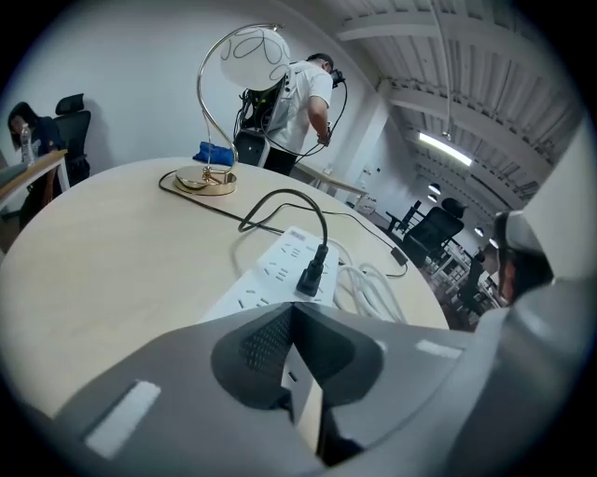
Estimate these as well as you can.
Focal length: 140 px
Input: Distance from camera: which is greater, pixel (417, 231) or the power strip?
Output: Pixel (417, 231) is the farther one.
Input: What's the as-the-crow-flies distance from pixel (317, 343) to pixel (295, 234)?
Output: Approximately 0.145 metres.
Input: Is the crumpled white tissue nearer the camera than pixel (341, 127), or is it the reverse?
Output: This image doesn't seem to have a crumpled white tissue in it.
